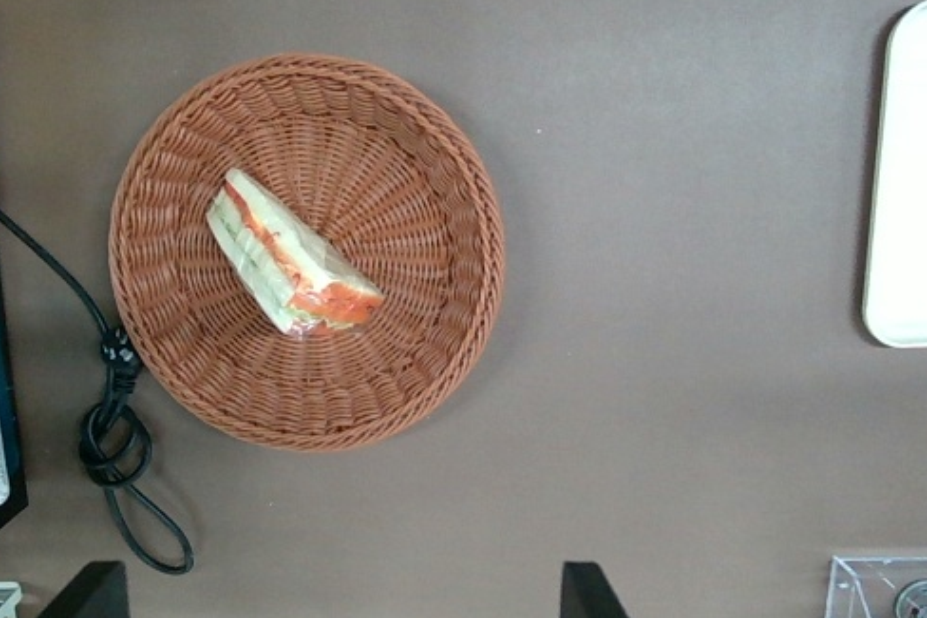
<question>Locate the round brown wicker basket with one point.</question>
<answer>(420, 350)</answer>
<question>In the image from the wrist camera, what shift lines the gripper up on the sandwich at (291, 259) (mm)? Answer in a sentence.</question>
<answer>I'd say 61mm to the left and 50mm up.</answer>
